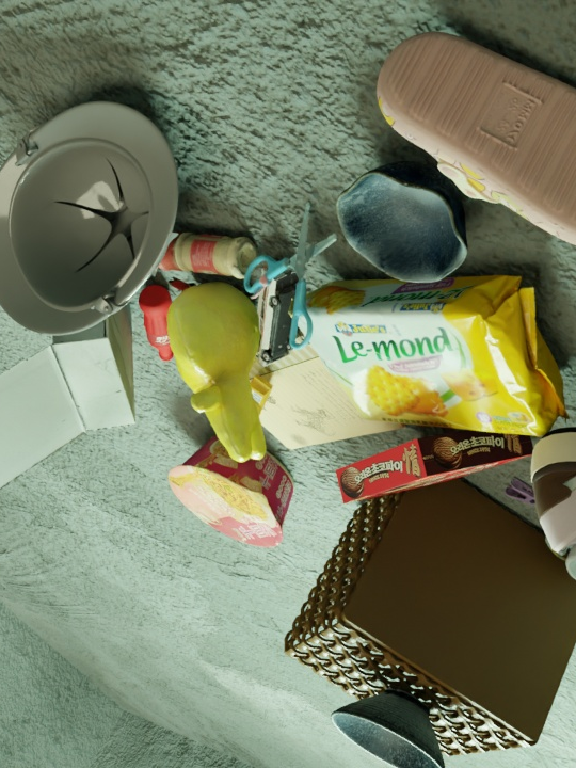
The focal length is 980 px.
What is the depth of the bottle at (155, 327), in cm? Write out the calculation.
Endpoints: (160, 284), (161, 360)
True span ≈ 8.8 cm
Span in the image = √((161 − 160)² + (360 − 284)²) = 76 px
Distance = focal length × true span ÷ span in the image = 980 × 8.8 ÷ 76 = 113.5 cm
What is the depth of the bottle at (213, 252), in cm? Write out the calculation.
Endpoints: (167, 247), (255, 258)
True span ≈ 8.8 cm
Span in the image = √((255 − 167)² + (258 − 247)²) = 89 px
Distance = focal length × true span ÷ span in the image = 980 × 8.8 ÷ 89 = 96.9 cm
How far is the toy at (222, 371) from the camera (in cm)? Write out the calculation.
Endpoints: (213, 281), (238, 462)
True span ≈ 18.9 cm
Span in the image = √((238 − 213)² + (462 − 281)²) = 183 px
Distance = focal length × true span ÷ span in the image = 980 × 18.9 ÷ 183 = 101.2 cm
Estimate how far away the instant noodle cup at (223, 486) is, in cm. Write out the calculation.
Endpoints: (168, 473), (289, 505)
True span ≈ 17.0 cm
Span in the image = √((289 − 168)² + (505 − 473)²) = 125 px
Distance = focal length × true span ÷ span in the image = 980 × 17.0 ÷ 125 = 133.3 cm
